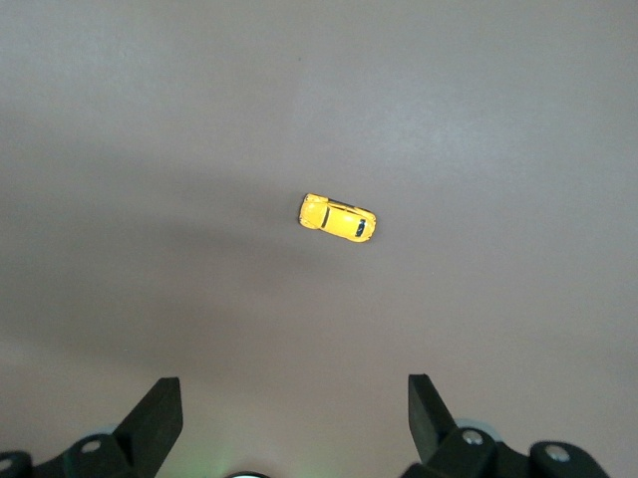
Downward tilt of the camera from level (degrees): 78°
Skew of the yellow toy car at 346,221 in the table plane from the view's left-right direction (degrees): 17°
